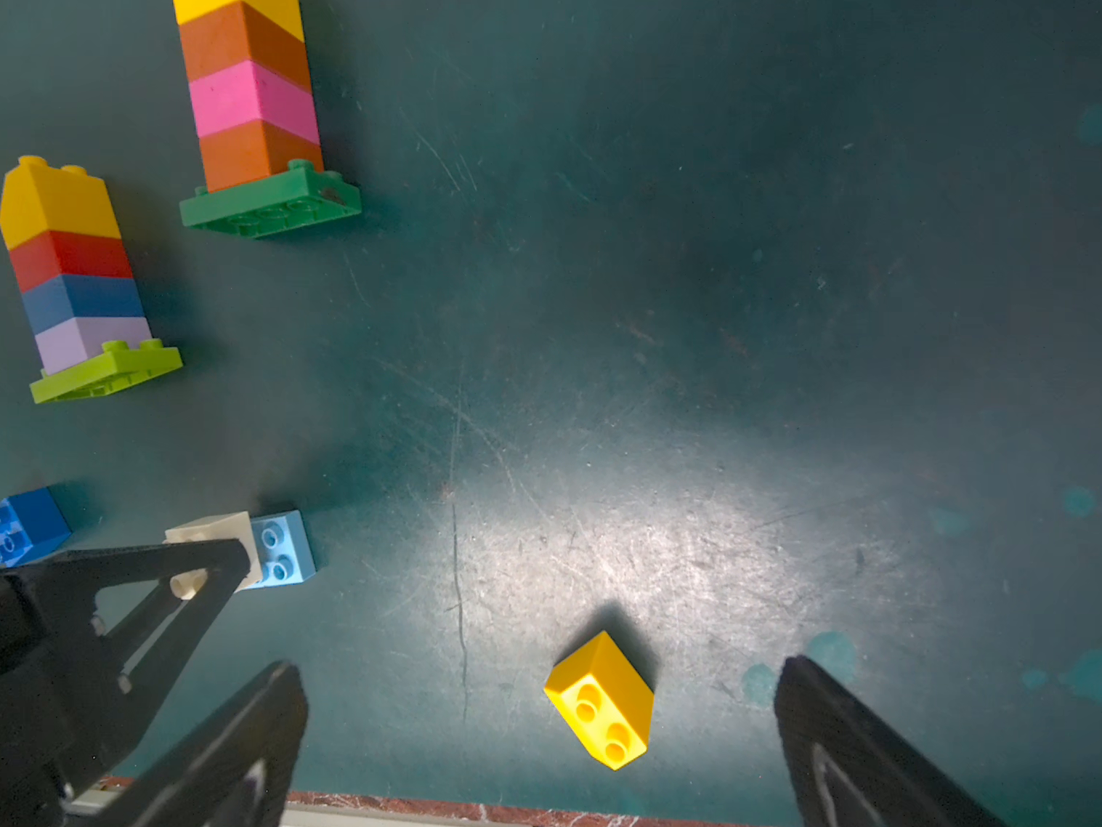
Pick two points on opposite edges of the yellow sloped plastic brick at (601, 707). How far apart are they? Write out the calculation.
Actual span ~ 3.3 cm
Endpoints: (573, 729), (641, 678)
Span in pixels = sqrt((641 - 573)**2 + (729 - 678)**2) = 85 px
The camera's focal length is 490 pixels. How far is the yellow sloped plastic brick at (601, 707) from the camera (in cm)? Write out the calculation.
Distance from the camera = focal length * actual span / span in pixels = 490 * 3.3 / 85 = 19.0 cm
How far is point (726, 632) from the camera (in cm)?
19.1
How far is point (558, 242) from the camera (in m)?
0.19
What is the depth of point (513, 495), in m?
0.21
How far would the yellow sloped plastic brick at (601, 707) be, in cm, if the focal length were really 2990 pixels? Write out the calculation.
Distance from the camera = focal length * actual span / span in pixels = 2990 * 3.3 / 85 = 116.1 cm
